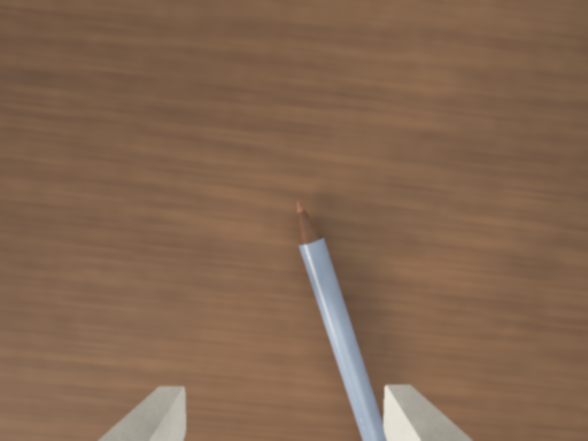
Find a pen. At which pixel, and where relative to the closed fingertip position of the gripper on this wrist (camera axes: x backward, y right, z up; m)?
(339,329), offset (-0.022, 0.020, 0.018)

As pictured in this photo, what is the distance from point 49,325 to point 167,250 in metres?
0.058

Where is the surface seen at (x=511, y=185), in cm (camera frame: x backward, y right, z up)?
(-13.3, 9.0, 1.4)

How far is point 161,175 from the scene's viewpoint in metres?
0.129

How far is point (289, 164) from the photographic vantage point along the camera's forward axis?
0.426ft

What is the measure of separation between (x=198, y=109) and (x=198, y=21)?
1.31 inches

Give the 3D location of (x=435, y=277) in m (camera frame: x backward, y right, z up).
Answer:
(-0.136, 0.060, -0.024)

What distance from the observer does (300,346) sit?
0.449 ft

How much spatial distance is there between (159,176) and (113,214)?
0.024m

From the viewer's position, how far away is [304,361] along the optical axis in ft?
0.451

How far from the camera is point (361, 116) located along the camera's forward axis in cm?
12.9

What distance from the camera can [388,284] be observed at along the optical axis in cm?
13.5

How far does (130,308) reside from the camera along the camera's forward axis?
134 mm

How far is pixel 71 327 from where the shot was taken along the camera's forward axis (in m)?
0.134

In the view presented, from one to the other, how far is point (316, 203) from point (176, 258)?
62 millimetres
